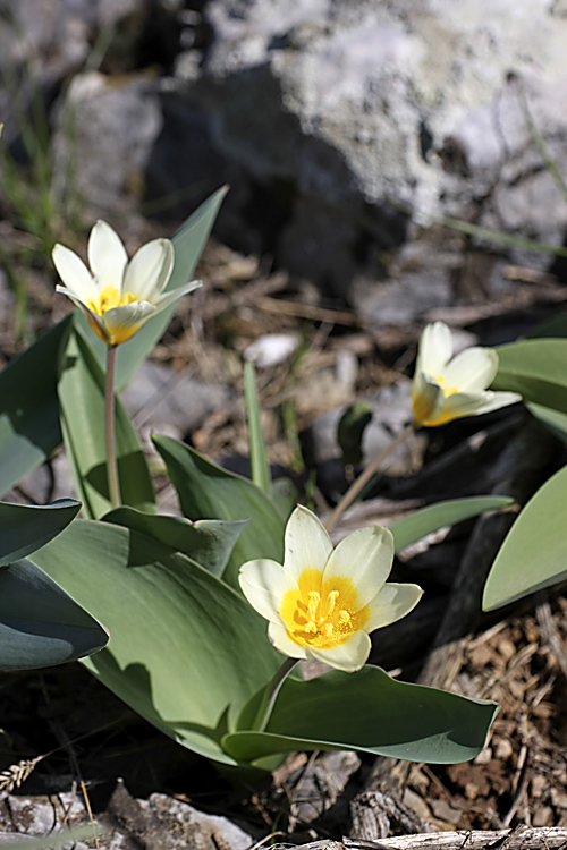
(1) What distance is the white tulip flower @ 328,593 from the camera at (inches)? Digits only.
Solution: 13.6
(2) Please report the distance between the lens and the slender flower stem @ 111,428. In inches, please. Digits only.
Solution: 15.6
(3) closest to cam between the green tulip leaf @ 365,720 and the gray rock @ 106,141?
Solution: green tulip leaf
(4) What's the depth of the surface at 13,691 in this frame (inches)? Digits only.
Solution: 17.7
